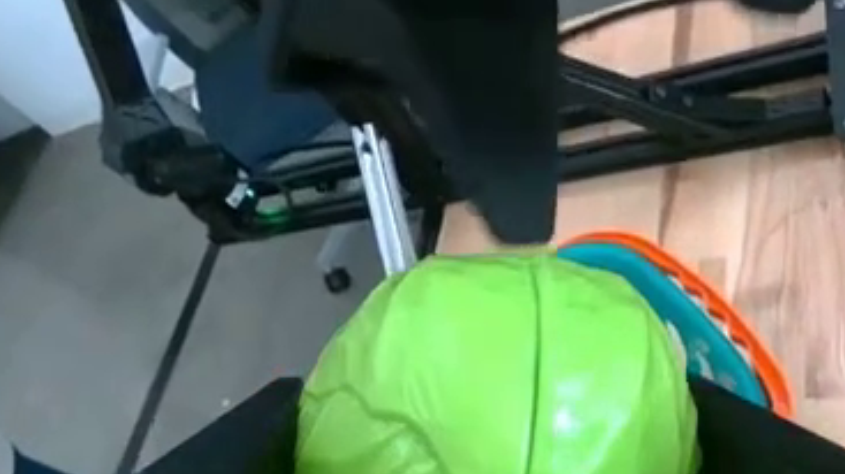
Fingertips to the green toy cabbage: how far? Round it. 1in
